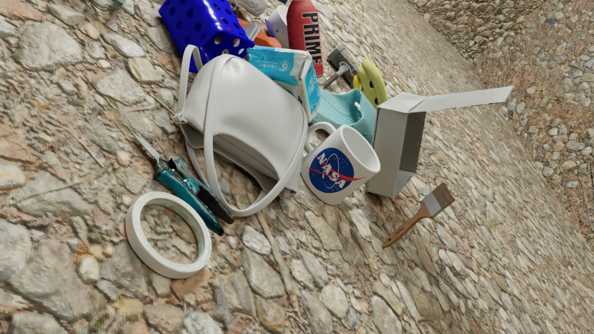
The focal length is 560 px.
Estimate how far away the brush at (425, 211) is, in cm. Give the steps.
Opposite edges: (382, 246), (450, 191)
Real size parallel to the image plane ≈ 14.1 cm
Apparent size = √((450 - 382)² + (246 - 191)²) = 87 px
Distance from the camera = focal length · real size / apparent size = 560 · 14.1 / 87 = 90.8 cm
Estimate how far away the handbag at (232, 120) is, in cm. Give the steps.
Opposite edges: (238, 56), (238, 216)
Real size parallel to the image plane ≈ 20.7 cm
Apparent size = 216 - 56 = 160 px
Distance from the camera = focal length · real size / apparent size = 560 · 20.7 / 160 = 72.5 cm
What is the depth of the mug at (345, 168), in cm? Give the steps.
Opposite edges: (309, 126), (358, 188)
Real size parallel to the image plane ≈ 12.3 cm
Apparent size = √((358 - 309)² + (188 - 126)²) = 79 px
Distance from the camera = focal length · real size / apparent size = 560 · 12.3 / 79 = 87.2 cm
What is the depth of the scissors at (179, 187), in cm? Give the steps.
Opposite edges: (131, 132), (231, 223)
Real size parallel to the image plane ≈ 14.7 cm
Apparent size = √((231 - 131)² + (223 - 132)²) = 135 px
Distance from the camera = focal length · real size / apparent size = 560 · 14.7 / 135 = 61.0 cm
